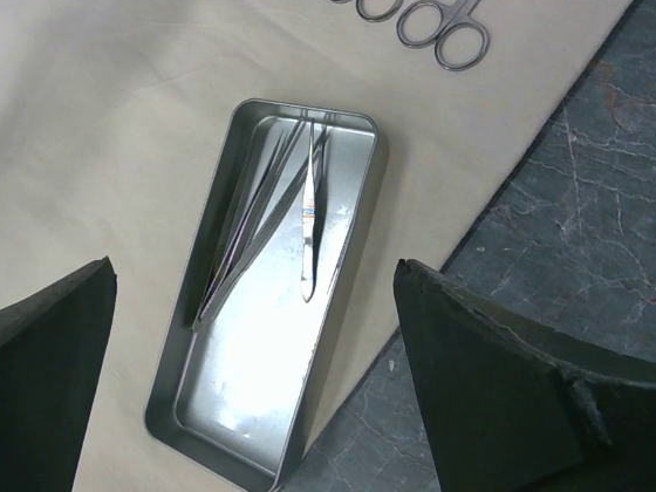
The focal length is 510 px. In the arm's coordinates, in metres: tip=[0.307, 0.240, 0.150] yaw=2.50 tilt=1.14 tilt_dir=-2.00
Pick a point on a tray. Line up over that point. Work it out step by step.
Tray: at (257, 375)
Spot straight below the gripper: (359, 291)
Error right in the picture ≈ -0.061 m
Error up in the picture ≈ -0.047 m
Picture right, in the arm's axes = (cos(yaw), sin(yaw)) = (cos(2.50), sin(2.50)) = (-0.801, 0.598)
Picture up, in the arm's axes = (-sin(yaw), cos(yaw)) = (-0.598, -0.801)
Move = error right × picture right + error up × picture up = -0.061 × (-0.801, 0.598) + (-0.047) × (-0.598, -0.801) = (0.077, 0.001) m
New position = tip + move = (0.307, 0.240) + (0.077, 0.001) = (0.384, 0.241) m
Length of the move = √(0.077² + 0.001²) = 0.077 m
Lined up already (within 0.02 m)? 0.077 ≥ 0.02, so no
